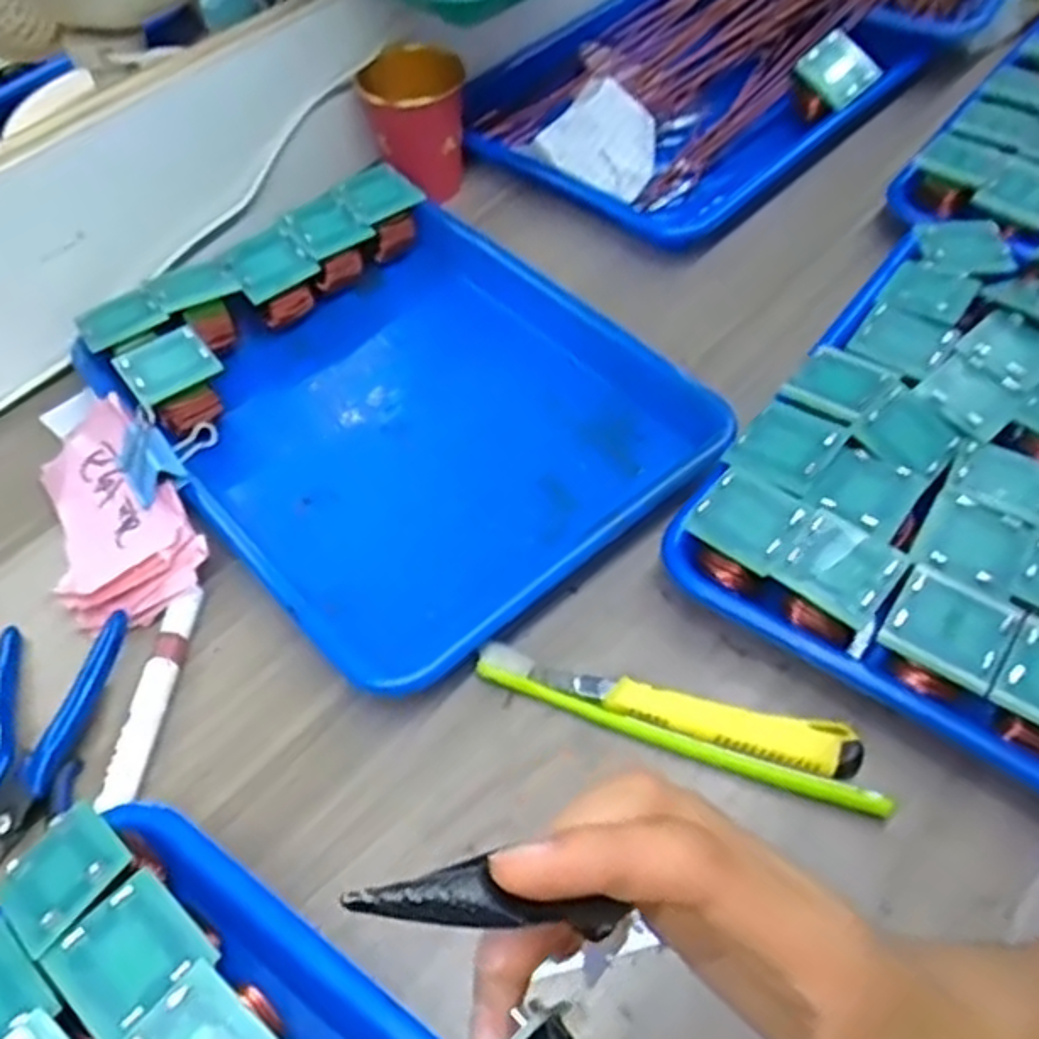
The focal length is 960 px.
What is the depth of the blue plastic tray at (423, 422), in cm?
52.9
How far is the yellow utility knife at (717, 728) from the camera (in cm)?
42.6
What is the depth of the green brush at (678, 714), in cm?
41.9
